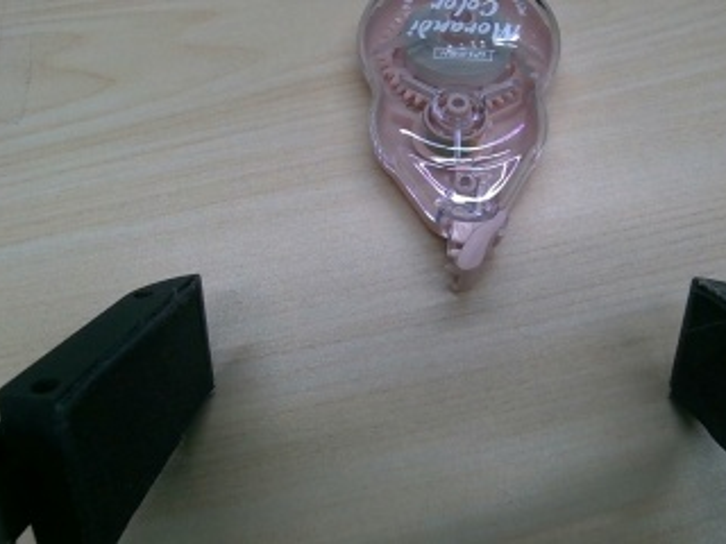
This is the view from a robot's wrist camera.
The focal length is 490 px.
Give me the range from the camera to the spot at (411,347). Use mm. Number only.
101
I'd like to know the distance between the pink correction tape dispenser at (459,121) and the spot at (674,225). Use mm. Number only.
56
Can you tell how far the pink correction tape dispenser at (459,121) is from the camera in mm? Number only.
111
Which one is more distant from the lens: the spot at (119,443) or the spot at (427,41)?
spot at (427,41)
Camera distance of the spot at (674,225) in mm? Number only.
110
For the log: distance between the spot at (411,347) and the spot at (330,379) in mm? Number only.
18
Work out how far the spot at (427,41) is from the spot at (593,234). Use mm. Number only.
61
